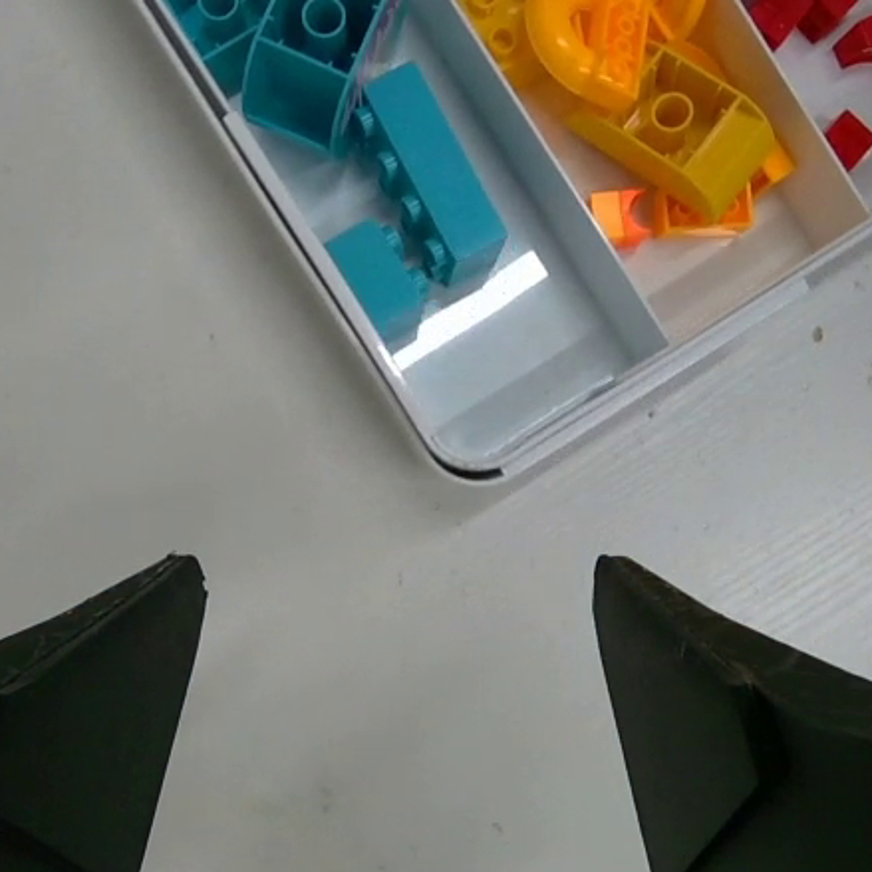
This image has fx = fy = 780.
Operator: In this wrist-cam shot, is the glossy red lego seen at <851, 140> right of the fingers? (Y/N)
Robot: Y
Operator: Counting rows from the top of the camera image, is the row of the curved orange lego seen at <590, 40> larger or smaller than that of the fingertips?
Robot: Smaller
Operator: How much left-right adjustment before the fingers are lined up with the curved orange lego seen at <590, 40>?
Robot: Right by 5.9 cm
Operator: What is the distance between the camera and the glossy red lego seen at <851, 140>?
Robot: About 27.1 cm
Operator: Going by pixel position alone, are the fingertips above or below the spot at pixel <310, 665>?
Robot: Above
